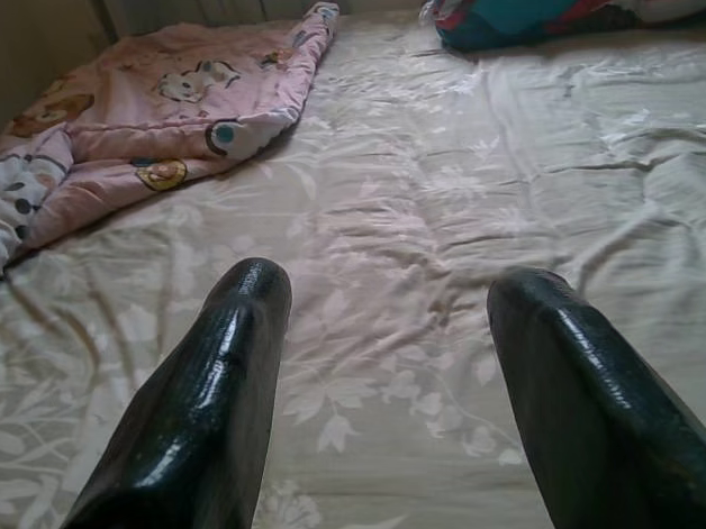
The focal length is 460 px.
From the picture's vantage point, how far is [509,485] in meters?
0.32

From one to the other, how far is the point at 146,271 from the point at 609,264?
0.52 meters

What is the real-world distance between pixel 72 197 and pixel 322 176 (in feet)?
1.11

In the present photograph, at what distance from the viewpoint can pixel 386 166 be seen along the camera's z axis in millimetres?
670

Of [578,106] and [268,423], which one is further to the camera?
[578,106]

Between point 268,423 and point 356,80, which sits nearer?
point 268,423

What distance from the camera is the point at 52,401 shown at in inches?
15.83

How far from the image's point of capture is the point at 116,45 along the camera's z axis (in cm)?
119.7

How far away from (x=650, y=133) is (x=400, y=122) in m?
0.38

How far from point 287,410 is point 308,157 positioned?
0.44m

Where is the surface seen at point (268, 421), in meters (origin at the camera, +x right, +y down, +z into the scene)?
(-0.016, 0.030, 0.086)

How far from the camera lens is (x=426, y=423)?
35.7 cm

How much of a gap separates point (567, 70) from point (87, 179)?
33.38 inches

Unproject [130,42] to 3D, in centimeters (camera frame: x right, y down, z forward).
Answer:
(-59.2, -59.4, 119.3)

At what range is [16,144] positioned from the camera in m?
0.81

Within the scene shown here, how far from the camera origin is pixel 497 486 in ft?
1.04

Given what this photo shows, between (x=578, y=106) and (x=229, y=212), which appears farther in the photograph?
(x=578, y=106)

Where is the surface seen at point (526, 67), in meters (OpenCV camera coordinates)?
(0.341, -0.388, 0.879)

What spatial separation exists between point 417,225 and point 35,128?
78.5 centimetres

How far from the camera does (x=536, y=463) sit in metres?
0.08

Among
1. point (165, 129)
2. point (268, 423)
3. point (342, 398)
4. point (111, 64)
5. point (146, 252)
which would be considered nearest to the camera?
point (268, 423)

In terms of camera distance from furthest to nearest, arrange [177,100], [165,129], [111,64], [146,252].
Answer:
[111,64] → [177,100] → [165,129] → [146,252]

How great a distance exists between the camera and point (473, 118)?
2.470 ft
